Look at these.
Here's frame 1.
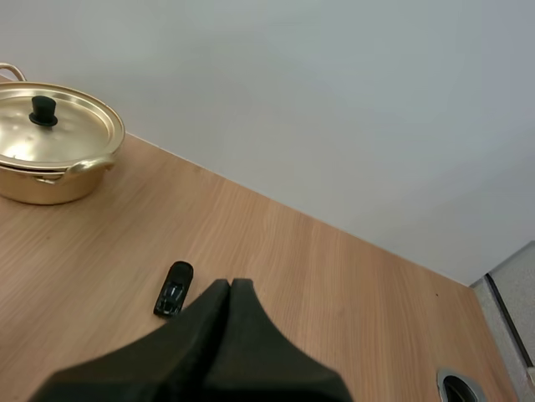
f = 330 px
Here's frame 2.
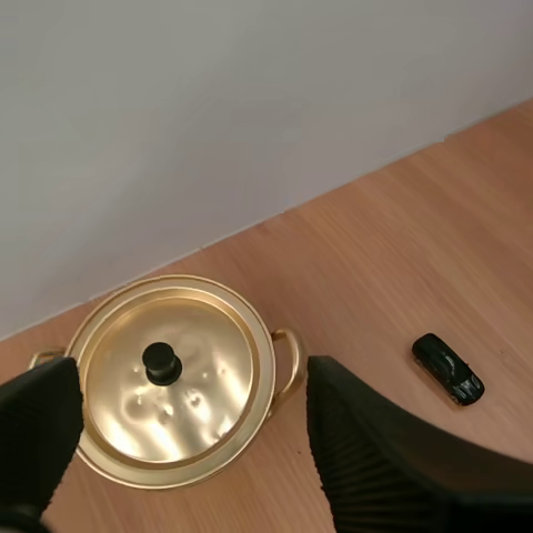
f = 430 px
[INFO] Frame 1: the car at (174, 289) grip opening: 1 inch
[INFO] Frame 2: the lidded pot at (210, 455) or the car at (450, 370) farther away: the car
